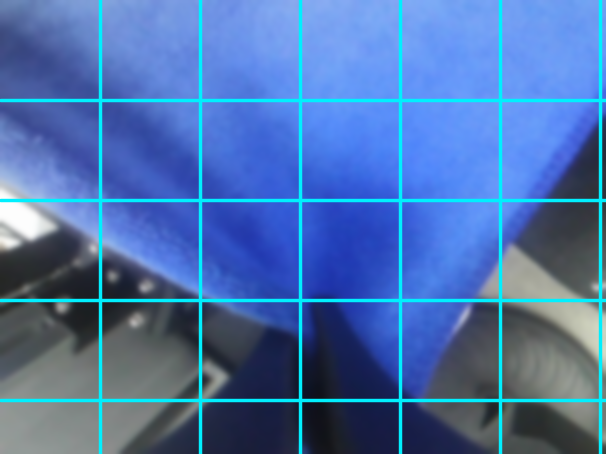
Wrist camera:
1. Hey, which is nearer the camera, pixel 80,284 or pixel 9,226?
pixel 80,284
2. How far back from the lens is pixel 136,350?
approx. 38.0 centimeters
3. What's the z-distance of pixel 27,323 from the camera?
approx. 31.1 centimeters
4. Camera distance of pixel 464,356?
approx. 30.1 centimeters
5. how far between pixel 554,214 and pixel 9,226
approx. 52.5 centimeters
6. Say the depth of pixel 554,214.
approx. 23.1 centimeters
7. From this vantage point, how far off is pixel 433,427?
approx. 6.6 centimeters
